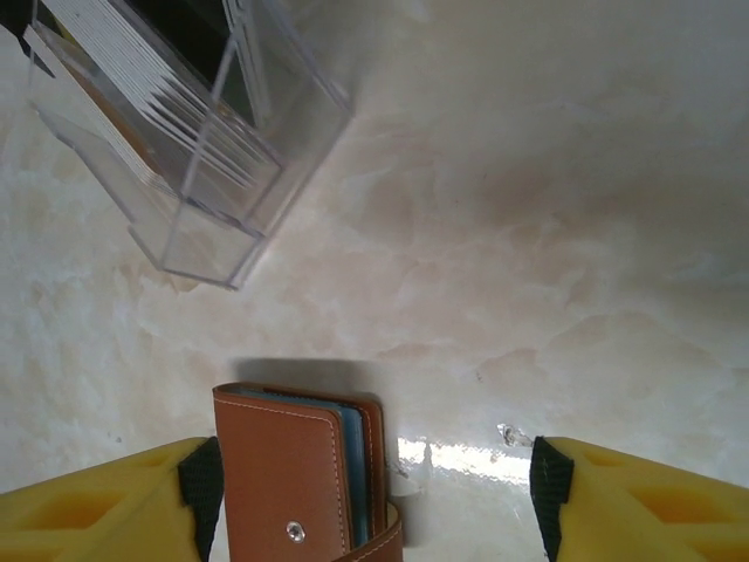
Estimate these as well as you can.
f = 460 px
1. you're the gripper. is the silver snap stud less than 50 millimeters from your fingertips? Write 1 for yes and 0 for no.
0
